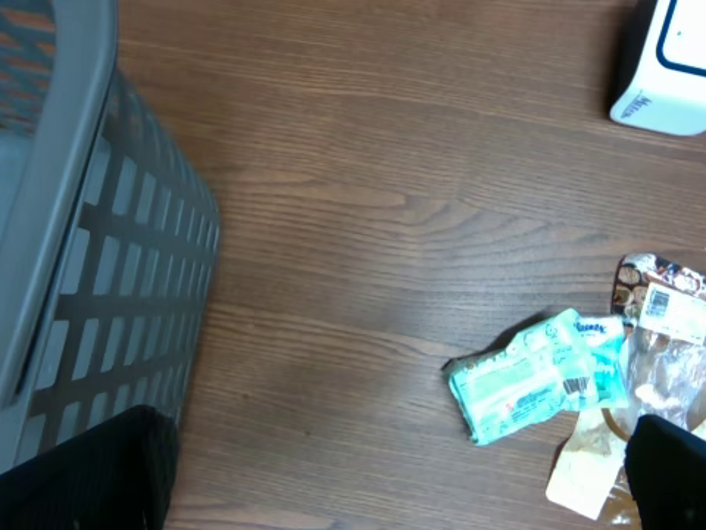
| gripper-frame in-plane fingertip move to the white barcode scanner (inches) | 9.2 right / 2.8 up |
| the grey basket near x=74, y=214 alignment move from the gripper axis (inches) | 4.2 left / 0.7 up |
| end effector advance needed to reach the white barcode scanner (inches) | 13.6 |
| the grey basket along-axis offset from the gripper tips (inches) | 3.1 |
